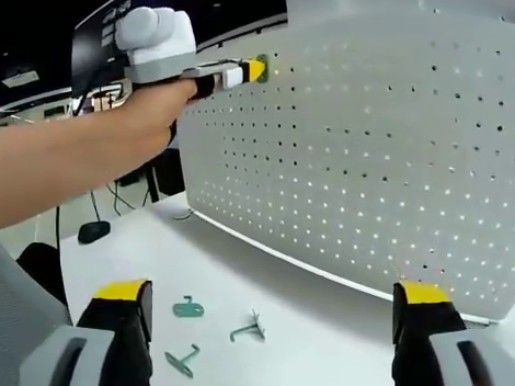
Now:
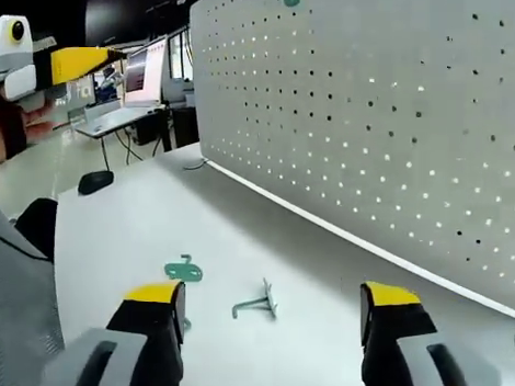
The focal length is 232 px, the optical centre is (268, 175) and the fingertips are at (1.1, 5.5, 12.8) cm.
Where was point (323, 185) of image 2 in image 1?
[308, 223]
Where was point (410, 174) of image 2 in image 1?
[383, 207]
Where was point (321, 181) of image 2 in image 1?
[306, 220]
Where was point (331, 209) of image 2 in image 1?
[317, 244]
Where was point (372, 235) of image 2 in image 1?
[352, 264]
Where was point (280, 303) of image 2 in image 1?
[267, 328]
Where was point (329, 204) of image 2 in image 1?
[315, 239]
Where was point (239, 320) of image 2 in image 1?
[236, 343]
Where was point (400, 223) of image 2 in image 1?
[378, 248]
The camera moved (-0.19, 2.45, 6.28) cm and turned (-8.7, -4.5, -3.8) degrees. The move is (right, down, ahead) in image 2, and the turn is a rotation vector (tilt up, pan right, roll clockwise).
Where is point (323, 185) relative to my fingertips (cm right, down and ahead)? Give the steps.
In image 1: (308, 223)
Lens distortion: too large to triangulate
Depth ≈ 29.7 cm
Right of the camera ≈ 7.2 cm
Down from the camera ≈ 1.3 cm
From the fingertips = (right, down, depth) - fingertips = (7.2, 1.3, 29.7) - (1.1, 5.5, 12.8) = (6.1, -4.2, 16.9) cm
Between the fingers? no
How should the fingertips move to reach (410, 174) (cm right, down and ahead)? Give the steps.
In image 1: (383, 207)
Lens distortion: too large to triangulate
Depth ≈ 20.4 cm
Right of the camera ≈ 14.4 cm
Down from the camera ≈ -0.1 cm
From the fingertips = (right, down, depth) - fingertips = (14.4, -0.1, 20.4) - (1.1, 5.5, 12.8) = (13.3, -5.6, 7.6) cm
Between the fingers? no
